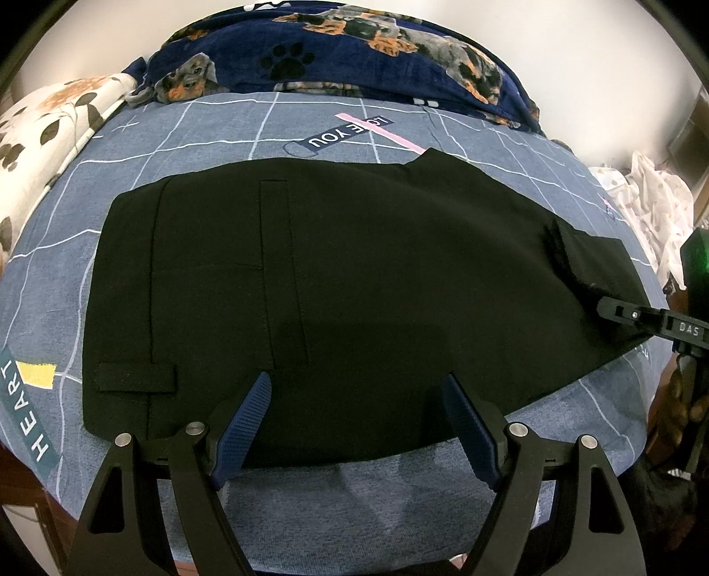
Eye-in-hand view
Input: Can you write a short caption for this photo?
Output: A black garment lies on a bed with a blue patterned sheet, with gripper jaws in the foreground.
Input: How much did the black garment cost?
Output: I can't tell from the photo what the black garment cost.
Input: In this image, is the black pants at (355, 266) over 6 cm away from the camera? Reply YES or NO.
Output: YES.
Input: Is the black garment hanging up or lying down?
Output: Lying down
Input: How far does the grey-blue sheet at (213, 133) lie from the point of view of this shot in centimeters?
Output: About 23.8 cm.
